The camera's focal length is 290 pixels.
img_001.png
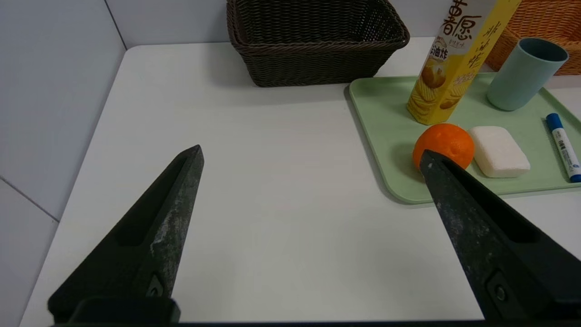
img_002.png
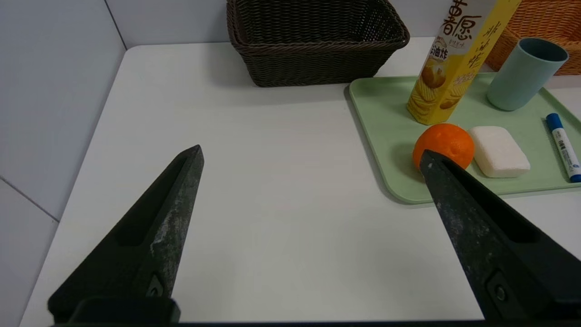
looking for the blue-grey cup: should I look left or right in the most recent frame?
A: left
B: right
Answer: B
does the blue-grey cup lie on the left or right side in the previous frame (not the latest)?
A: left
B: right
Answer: B
